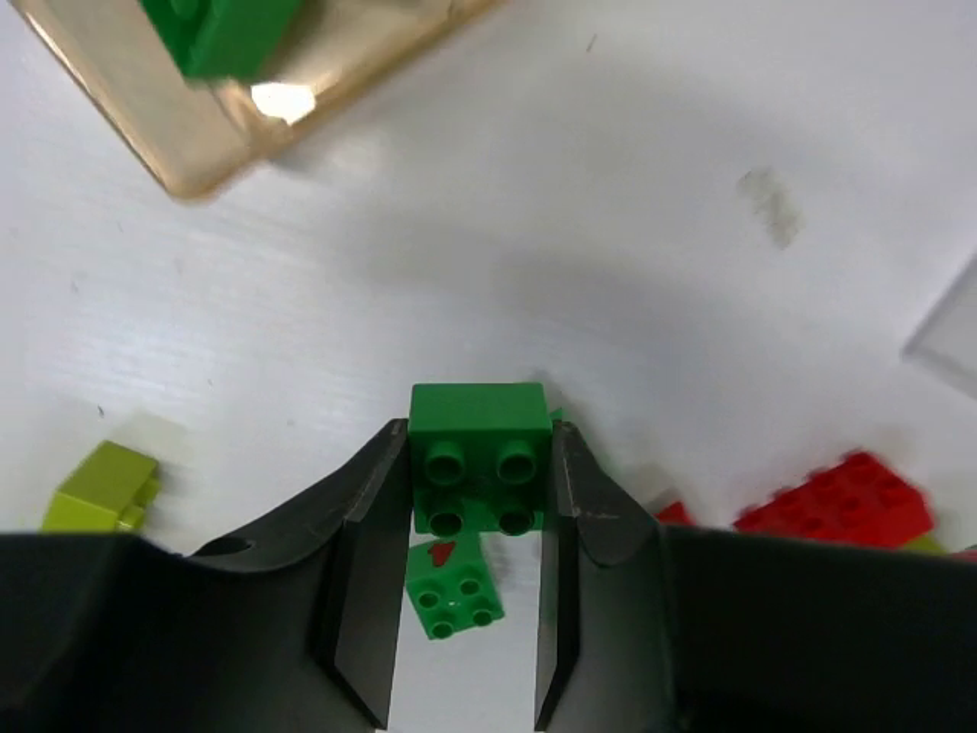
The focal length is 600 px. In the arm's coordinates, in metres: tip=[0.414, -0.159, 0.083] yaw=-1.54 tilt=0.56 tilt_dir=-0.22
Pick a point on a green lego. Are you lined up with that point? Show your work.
Green lego: at (110, 489)
Where the gripper would land: (444, 357)
Gap right in the picture: about -0.109 m
Gap up in the picture: about -0.034 m
Picture right, in the arm's axes = (cos(yaw), sin(yaw)) = (cos(-1.54), sin(-1.54)) = (0.031, -1.000)
Picture up, in the arm's axes = (-sin(yaw), cos(yaw)) = (1.000, 0.031)
Move = gap right * picture right + gap up * picture up = -0.109 * (0.031, -1.000) + (-0.034) * (1.000, 0.031) = (-0.037, 0.108) m
Target = tip + move = (0.414, -0.159) + (-0.037, 0.108) = (0.377, -0.051) m
Length of the move = sqrt((-0.037)^2 + 0.108^2) = 0.114 m
Lined up (within 0.02 m)? 0.114 >= 0.02, so no
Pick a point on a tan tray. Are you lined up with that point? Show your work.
Tan tray: at (368, 38)
Where the gripper would land: (444, 357)
Gap right in the picture: about -0.020 m
Gap up in the picture: about 0.099 m
Picture right, in the arm's axes = (cos(yaw), sin(yaw)) = (cos(-1.54), sin(-1.54)) = (0.031, -1.000)
Picture up, in the arm's axes = (-sin(yaw), cos(yaw)) = (1.000, 0.031)
Move = gap right * picture right + gap up * picture up = -0.020 * (0.031, -1.000) + 0.099 * (1.000, 0.031) = (0.098, 0.023) m
Target = tip + move = (0.414, -0.159) + (0.098, 0.023) = (0.512, -0.136) m
Length of the move = sqrt(0.098^2 + 0.023^2) = 0.101 m
Lined up (within 0.02 m)? 0.101 >= 0.02, so no
